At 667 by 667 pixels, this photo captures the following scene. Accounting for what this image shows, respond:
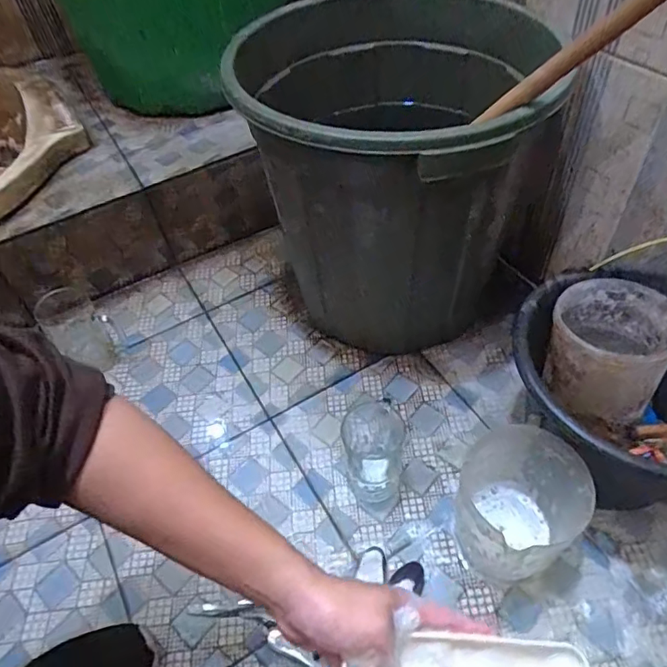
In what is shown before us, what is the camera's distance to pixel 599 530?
62.4 centimetres

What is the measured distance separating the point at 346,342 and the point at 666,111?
1.638ft

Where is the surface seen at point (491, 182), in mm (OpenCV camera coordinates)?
(173, -165, 563)

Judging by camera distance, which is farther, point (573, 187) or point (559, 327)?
point (573, 187)

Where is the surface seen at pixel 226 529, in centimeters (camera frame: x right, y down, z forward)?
(-7.0, 12.8, 34.9)

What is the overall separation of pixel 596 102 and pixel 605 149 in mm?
58

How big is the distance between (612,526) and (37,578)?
2.262 ft

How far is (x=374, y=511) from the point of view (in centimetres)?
65.9

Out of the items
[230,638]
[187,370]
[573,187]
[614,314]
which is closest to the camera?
[230,638]

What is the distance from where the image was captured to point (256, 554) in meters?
0.35

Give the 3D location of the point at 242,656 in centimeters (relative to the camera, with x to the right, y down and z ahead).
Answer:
(-9.7, 34.4, 57.0)

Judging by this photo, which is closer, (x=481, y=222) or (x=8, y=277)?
(x=481, y=222)

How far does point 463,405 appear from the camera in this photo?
745mm

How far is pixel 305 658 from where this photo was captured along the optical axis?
22.15 inches

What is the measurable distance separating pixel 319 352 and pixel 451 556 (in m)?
0.35

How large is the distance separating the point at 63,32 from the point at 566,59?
1.09 metres

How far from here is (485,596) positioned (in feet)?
1.93

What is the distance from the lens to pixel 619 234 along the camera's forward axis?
678mm

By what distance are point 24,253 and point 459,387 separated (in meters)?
0.69

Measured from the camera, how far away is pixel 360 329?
2.555 feet

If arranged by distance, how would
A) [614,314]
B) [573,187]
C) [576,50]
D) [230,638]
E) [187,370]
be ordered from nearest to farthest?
[576,50] < [230,638] < [614,314] < [573,187] < [187,370]

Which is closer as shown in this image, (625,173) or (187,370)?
(625,173)

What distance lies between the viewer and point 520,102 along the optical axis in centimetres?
49.5
